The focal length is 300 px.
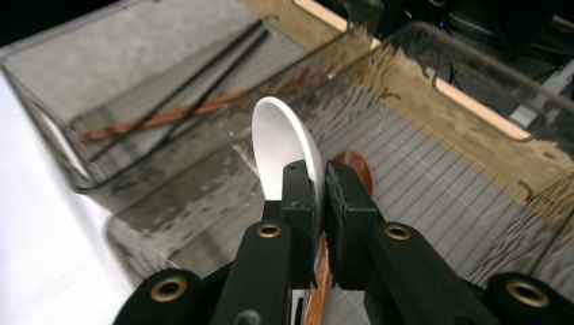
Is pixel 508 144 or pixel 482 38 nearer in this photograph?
pixel 508 144

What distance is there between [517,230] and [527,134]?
0.070 meters

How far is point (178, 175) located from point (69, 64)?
179 mm

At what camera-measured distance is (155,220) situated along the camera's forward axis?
0.170 m

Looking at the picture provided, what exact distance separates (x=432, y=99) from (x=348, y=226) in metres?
0.227

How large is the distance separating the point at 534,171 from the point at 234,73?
0.901ft

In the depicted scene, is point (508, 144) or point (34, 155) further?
point (34, 155)

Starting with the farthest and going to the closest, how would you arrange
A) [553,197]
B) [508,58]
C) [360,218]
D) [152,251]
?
[508,58], [553,197], [152,251], [360,218]

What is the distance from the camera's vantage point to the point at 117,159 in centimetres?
25.5

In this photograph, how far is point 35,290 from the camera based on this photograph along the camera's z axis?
7.95 inches

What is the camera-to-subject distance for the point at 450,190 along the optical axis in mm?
234

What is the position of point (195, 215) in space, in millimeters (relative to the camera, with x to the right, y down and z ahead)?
(-62, 36, 199)

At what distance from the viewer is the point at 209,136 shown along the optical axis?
7.37 inches

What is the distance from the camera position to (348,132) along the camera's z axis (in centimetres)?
26.6

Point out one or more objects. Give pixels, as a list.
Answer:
- brown spoon [362, 168]

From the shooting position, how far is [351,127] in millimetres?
269

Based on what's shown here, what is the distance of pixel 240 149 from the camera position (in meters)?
0.183

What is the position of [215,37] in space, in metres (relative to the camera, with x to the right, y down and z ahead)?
(-0.080, -0.141, 0.331)
